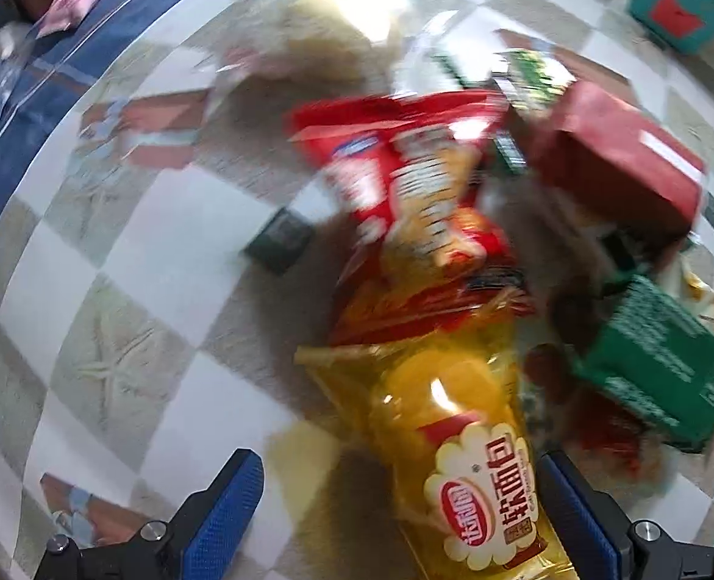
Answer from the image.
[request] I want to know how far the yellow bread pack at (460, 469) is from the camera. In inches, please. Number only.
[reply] 3
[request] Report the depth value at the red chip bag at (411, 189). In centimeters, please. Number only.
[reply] 10
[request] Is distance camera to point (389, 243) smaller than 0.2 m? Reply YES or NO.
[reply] YES
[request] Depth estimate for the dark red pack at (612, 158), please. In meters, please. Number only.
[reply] 0.09
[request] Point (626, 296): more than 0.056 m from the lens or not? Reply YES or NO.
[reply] YES
